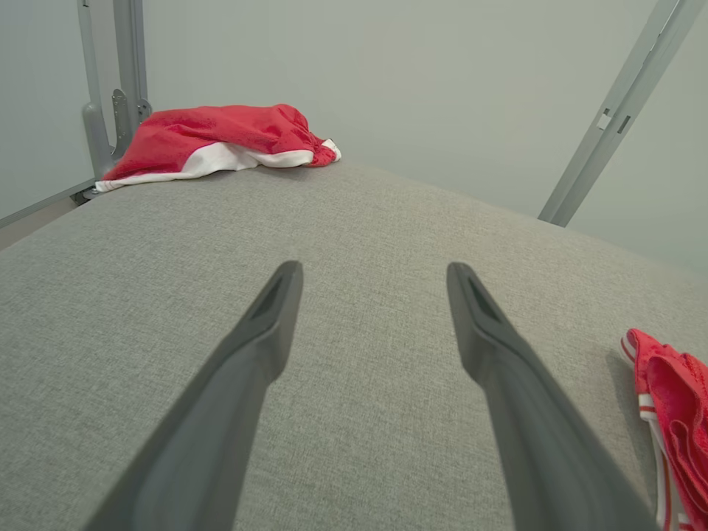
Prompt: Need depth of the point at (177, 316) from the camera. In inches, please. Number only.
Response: 8.8

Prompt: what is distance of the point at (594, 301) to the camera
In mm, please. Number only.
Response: 341

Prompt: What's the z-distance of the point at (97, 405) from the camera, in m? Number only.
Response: 0.180

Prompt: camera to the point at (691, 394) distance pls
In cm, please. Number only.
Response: 21.2

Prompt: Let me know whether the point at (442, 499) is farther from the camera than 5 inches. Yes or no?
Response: Yes

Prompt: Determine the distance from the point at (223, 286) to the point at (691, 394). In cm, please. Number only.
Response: 30.9

